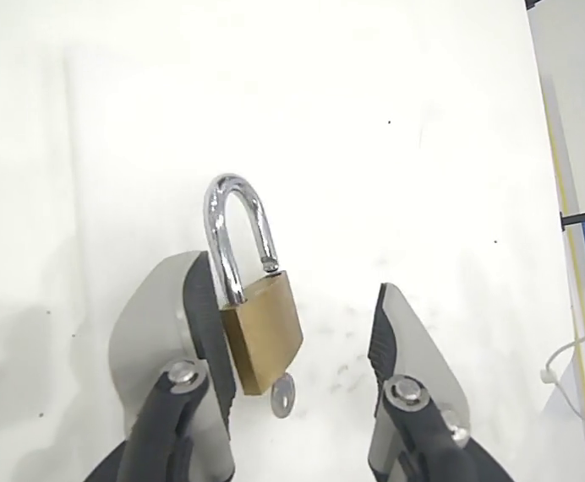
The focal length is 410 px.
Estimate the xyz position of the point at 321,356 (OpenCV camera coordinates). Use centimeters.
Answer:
(1.4, 5.7, 19.4)

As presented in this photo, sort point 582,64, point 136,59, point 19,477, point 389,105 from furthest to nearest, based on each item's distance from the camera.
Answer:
point 582,64 → point 389,105 → point 136,59 → point 19,477

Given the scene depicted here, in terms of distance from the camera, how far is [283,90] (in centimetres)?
20.4

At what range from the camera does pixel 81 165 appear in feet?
0.45

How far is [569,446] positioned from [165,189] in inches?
135.15

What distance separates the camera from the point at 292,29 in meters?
0.21

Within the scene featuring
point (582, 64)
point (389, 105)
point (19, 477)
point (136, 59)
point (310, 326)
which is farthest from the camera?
point (582, 64)

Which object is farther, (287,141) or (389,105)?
(389,105)

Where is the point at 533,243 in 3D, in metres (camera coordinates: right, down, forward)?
(0.268, 0.002, 0.438)

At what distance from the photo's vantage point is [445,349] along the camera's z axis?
278 mm

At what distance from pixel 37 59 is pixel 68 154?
3.0 cm

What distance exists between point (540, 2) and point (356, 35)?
124.16 inches

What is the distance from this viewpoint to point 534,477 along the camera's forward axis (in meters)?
2.08

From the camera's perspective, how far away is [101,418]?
0.13m

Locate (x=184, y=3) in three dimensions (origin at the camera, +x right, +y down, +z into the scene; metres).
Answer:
(-0.043, -0.094, 0.173)

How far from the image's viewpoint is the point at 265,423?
0.17m

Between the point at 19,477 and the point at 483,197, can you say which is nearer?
the point at 19,477

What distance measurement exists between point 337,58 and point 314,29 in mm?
19

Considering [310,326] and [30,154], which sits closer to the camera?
[30,154]

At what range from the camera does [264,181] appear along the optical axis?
0.19 m

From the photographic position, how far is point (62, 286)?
126 mm

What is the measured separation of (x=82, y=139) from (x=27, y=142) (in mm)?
16

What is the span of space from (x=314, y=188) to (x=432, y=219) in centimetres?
11.8
